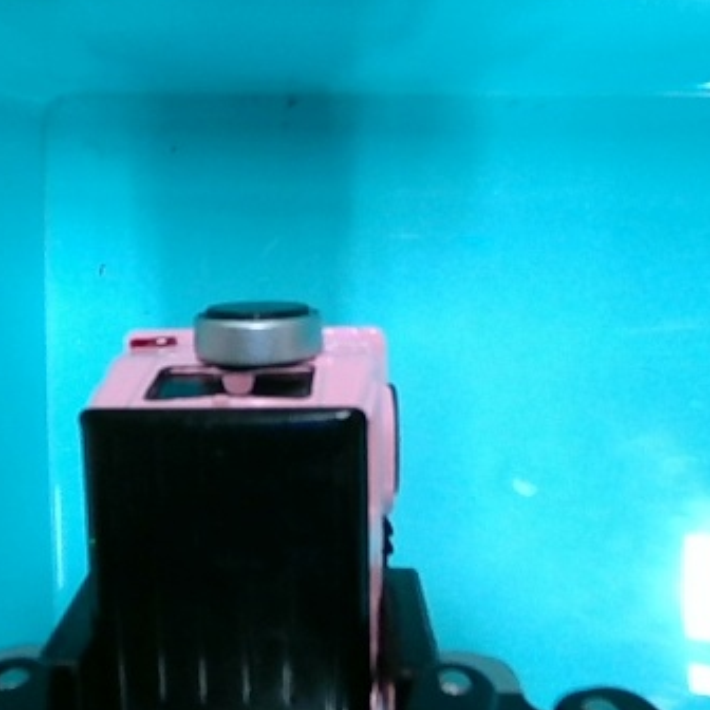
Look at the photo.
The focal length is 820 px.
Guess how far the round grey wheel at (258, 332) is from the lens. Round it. The depth is 0.12 meters.
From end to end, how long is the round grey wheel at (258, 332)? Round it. 0.02 meters, roughly.
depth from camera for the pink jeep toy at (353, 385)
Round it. About 0.11 meters.
